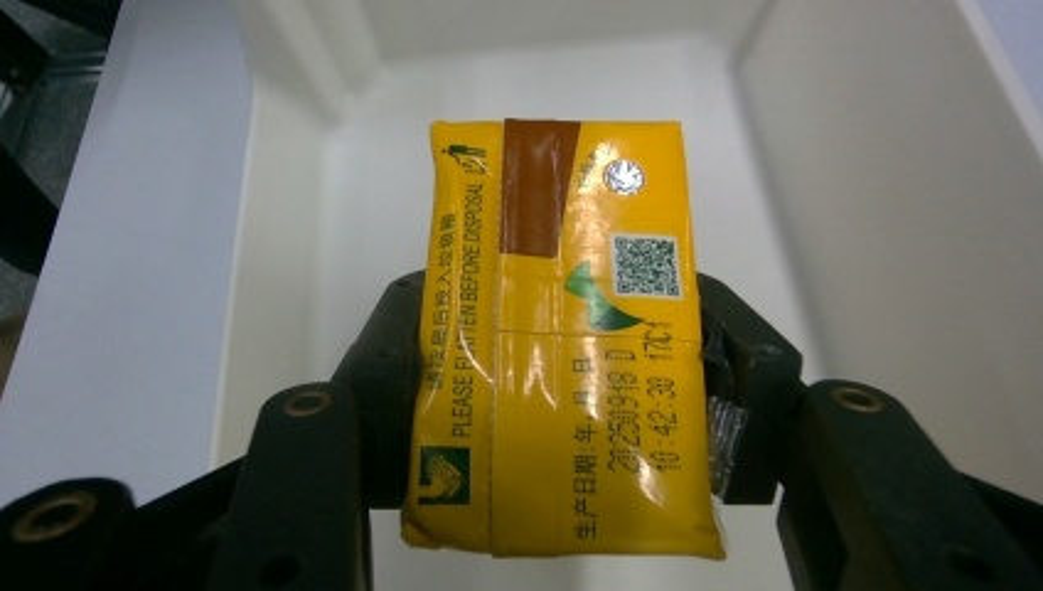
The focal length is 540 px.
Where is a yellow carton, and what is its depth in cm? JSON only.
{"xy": [559, 469], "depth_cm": 7.4}
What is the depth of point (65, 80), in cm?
103.4
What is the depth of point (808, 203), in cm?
18.6
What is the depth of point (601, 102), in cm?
21.9
